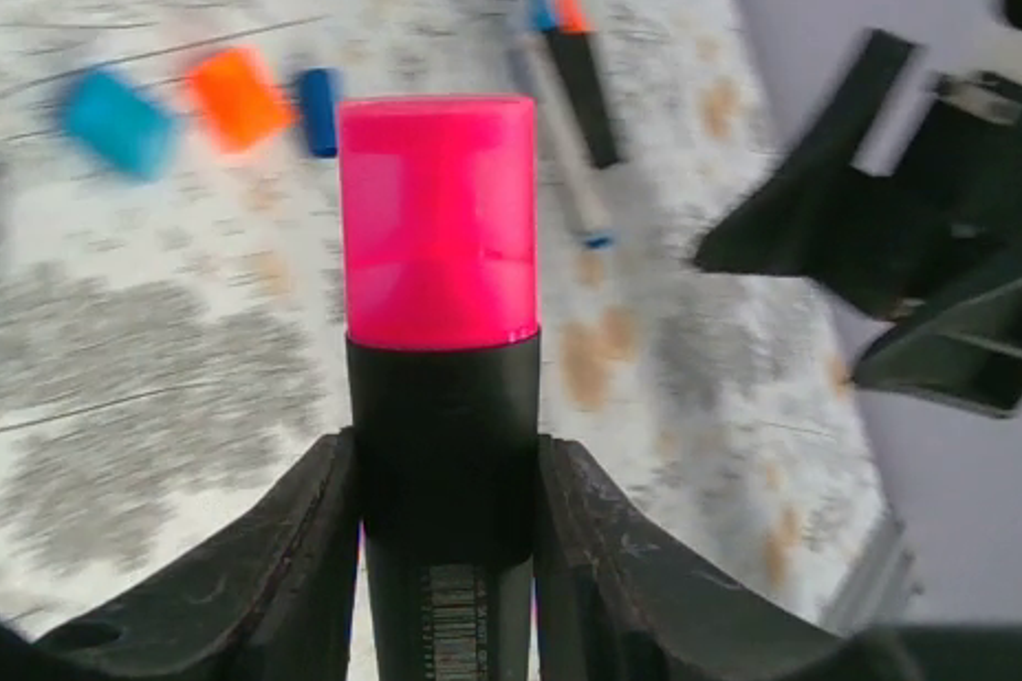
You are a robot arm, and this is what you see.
### Compute the depth of the orange cap at (243, 104) in camera coordinates.
A. 129.5cm
B. 32.4cm
C. 64.8cm
B.

### How much is the width of the pink cap at (437, 170)?
A. 2.6cm
B. 1.2cm
A.

### Compute the depth of the pink cap at (437, 170) in camera coordinates.
A. 18.9cm
B. 29.9cm
C. 7.6cm
D. 12.0cm
D.

